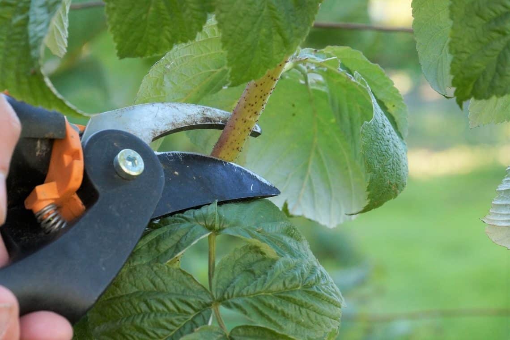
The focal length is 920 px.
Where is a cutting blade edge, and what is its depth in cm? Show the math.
Pixel: (206, 183)
Opposite edges: (165, 182), (278, 190)
Span in the image = √((278 - 165)² + (190 - 182)²) = 113 px
True span ≈ 4.4 cm
Distance = focal length · true span / span in the image = 920 · 4.4 / 113 = 35.8 cm
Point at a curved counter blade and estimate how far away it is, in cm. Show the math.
Pixel: (159, 121)
Opposite edges: (87, 124), (257, 125)
Span in the image = √((257 - 87)² + (125 - 124)²) = 170 px
True span ≈ 6.5 cm
Distance = focal length · true span / span in the image = 920 · 6.5 / 170 = 35.2 cm
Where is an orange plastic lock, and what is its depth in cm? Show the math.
Pixel: (61, 178)
Opposite edges: (58, 212), (74, 129)
Span in the image = √((74 - 58)² + (212 - 129)²) = 85 px
True span ≈ 2.9 cm
Distance = focal length · true span / span in the image = 920 · 2.9 / 85 = 31.4 cm
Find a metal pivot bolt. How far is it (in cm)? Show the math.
Pixel: (128, 164)
Opposite edges: (119, 152), (138, 175)
Span in the image = √((138 - 119)² + (175 - 152)²) = 30 px
True span ≈ 1.0 cm
Distance = focal length · true span / span in the image = 920 · 1.0 / 30 = 30.7 cm
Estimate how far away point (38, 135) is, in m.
0.319
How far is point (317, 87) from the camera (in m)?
0.434
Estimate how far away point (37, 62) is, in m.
0.281
